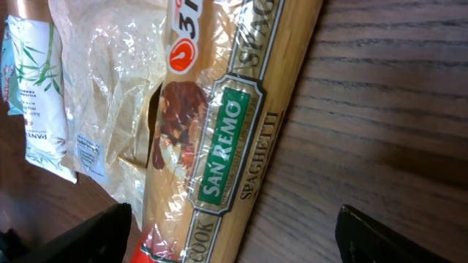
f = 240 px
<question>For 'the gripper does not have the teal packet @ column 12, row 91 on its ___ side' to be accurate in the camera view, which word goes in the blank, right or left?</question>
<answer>right</answer>
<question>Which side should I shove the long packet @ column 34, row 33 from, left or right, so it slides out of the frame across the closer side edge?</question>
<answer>right</answer>
